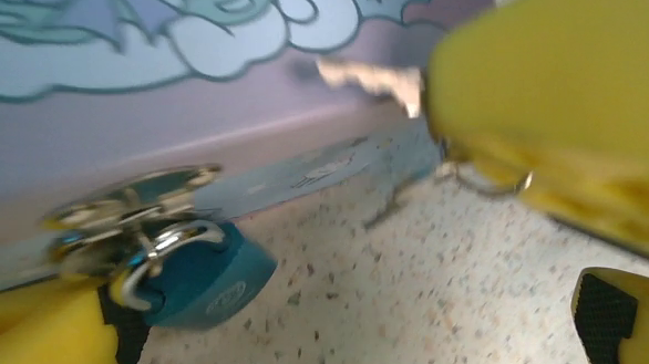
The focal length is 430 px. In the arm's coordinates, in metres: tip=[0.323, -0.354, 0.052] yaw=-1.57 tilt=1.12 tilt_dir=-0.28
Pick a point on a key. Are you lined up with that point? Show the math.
Key: pixel (370, 80)
Going straight down, the gripper lands at: (360, 289)
Offset right in the image ~ -0.020 m, ignoring height (the point only appears right of the landing spot because of the viewpoint)
Offset up in the image ~ 0.021 m
Image right, in the arm's axes = (cos(yaw), sin(yaw)) = (cos(-1.57), sin(-1.57)) = (0.001, -1.000)
Image up, in the arm's axes = (-sin(yaw), cos(yaw)) = (1.000, 0.001)
Move = offset right * image right + offset up * image up = -0.020 * (0.001, -1.000) + 0.021 * (1.000, 0.001) = (0.021, 0.020) m
New position = tip + move = (0.323, -0.354) + (0.021, 0.020) = (0.344, -0.334) m
Distance to move = sqrt(0.021**2 + 0.020**2) = 0.029 m
Lined up (within 0.02 m)? 0.029 >= 0.02, so no
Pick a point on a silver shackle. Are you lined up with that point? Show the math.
Silver shackle: pixel (171, 242)
Going straight down, the gripper lands at: (360, 289)
Offset right in the image ~ -0.040 m
Offset up in the image ~ 0.003 m
Image right, in the arm's axes = (cos(yaw), sin(yaw)) = (cos(-1.57), sin(-1.57)) = (0.001, -1.000)
Image up, in the arm's axes = (-sin(yaw), cos(yaw)) = (1.000, 0.001)
Move = offset right * image right + offset up * image up = -0.040 * (0.001, -1.000) + 0.003 * (1.000, 0.001) = (0.003, 0.040) m
New position = tip + move = (0.323, -0.354) + (0.003, 0.040) = (0.326, -0.314) m
Distance to move = sqrt(0.003**2 + 0.040**2) = 0.040 m
Lined up (within 0.02 m)? 0.040 >= 0.02, so no
